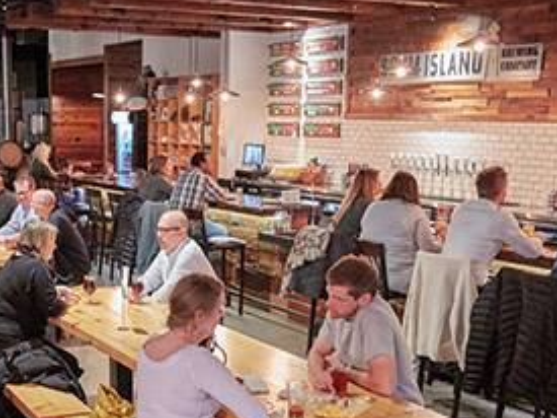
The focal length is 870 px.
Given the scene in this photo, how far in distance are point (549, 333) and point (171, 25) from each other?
10.0 meters

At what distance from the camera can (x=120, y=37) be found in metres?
17.9

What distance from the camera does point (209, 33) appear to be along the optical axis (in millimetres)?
15293

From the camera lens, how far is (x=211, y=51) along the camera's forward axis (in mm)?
15793

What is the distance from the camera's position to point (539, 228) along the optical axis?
28.8 ft

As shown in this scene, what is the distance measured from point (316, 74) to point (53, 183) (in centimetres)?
464

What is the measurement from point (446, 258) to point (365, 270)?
215 cm

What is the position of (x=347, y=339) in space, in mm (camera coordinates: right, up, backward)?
(305, -587, -3931)

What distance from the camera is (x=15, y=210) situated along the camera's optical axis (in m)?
8.34

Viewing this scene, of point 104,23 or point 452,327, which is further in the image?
point 104,23

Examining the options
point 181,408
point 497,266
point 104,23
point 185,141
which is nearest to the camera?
point 181,408

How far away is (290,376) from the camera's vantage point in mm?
3836

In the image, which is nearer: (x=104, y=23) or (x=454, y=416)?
(x=454, y=416)

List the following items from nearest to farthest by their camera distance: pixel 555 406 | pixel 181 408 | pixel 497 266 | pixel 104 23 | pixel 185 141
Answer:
pixel 181 408
pixel 555 406
pixel 497 266
pixel 104 23
pixel 185 141

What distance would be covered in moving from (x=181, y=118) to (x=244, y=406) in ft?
42.6

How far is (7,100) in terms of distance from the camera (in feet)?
61.0

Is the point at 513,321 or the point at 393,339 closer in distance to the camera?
the point at 393,339

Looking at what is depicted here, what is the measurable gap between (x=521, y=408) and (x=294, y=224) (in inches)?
127

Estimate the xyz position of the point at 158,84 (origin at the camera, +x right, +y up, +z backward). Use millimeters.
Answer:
(-2274, 2344, -16611)

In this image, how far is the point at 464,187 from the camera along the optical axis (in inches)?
436

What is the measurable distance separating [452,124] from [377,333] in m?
7.78

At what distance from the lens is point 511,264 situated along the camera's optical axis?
6.31 meters

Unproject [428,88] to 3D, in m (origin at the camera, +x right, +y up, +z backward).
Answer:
(1.84, 1.48, -11.45)
